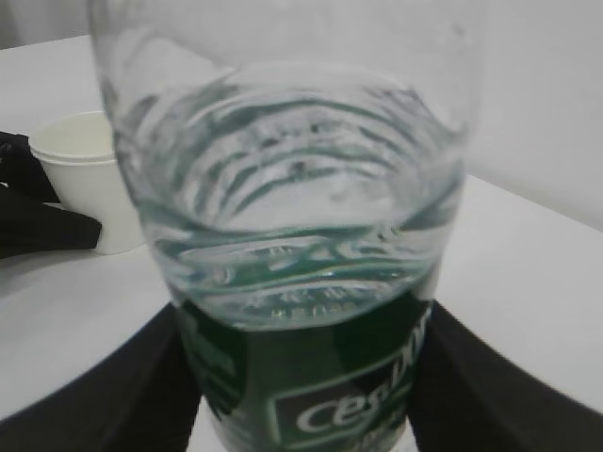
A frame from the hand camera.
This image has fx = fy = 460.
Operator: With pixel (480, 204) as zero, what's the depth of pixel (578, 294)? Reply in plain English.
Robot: Just about -9.3 centimeters.
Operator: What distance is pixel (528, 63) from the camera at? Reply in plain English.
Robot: Estimated at 40.1 centimeters.
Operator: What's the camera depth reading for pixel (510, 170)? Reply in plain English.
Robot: 45.3 centimeters.
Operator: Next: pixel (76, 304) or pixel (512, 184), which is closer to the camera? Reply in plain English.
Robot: Looks like pixel (76, 304).
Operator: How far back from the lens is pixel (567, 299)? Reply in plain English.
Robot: 33.2 centimeters, roughly.
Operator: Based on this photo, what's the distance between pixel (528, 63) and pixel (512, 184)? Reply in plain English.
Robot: Roughly 11.6 centimeters in a straight line.
